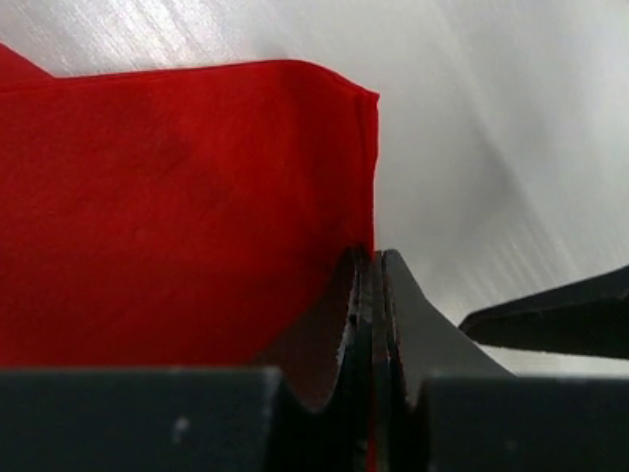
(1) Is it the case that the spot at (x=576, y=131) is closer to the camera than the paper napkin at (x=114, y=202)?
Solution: No
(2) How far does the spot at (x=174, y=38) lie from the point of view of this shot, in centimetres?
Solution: 12.3 centimetres
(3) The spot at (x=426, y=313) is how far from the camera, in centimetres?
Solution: 10.2 centimetres
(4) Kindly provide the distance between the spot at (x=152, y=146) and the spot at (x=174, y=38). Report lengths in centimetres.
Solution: 2.2 centimetres
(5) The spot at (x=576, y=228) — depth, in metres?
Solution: 0.200 metres
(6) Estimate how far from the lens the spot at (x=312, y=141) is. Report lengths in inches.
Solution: 5.3 inches
